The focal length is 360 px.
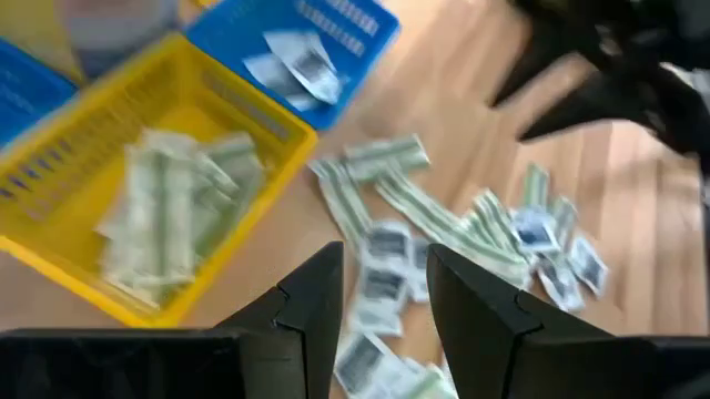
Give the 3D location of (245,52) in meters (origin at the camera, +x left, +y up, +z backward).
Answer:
(0.095, 0.128, -0.305)

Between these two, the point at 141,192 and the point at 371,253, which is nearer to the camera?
the point at 141,192

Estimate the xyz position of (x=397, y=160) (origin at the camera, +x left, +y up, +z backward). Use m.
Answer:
(-0.037, 0.039, -0.333)

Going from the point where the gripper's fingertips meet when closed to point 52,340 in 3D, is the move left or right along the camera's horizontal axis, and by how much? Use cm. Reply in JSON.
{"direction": "left", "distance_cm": 3.9}

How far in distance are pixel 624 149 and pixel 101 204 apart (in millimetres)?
601

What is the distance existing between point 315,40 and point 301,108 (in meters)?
0.081

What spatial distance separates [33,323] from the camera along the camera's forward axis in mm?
195

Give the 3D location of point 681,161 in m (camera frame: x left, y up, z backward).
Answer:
(-0.497, 0.063, -0.545)

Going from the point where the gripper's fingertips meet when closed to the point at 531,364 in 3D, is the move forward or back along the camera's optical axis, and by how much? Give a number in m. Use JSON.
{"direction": "back", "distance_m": 0.054}

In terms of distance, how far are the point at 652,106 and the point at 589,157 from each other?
249 millimetres

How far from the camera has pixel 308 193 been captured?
28.7cm

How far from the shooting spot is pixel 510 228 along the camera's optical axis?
1.158 feet

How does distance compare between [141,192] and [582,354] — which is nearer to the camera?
[582,354]

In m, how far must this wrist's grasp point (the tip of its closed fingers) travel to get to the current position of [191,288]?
0.121

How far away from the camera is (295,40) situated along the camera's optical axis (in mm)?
328

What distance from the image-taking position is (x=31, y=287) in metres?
0.200

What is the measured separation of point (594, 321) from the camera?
35.7 centimetres

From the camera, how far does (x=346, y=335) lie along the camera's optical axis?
257 millimetres

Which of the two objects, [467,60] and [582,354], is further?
[467,60]

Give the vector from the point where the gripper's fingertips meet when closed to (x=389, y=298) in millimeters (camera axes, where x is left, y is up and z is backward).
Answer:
(-15, -55, -168)

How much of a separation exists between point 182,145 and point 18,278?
0.387ft

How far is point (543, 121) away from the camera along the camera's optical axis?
26.3 cm

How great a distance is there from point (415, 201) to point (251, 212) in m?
0.162

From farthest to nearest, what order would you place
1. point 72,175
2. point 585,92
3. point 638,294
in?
1. point 638,294
2. point 585,92
3. point 72,175

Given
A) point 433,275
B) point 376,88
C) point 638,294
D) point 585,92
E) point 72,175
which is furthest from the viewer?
point 638,294

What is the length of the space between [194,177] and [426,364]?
21.4 cm

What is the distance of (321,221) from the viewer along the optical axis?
0.928 ft
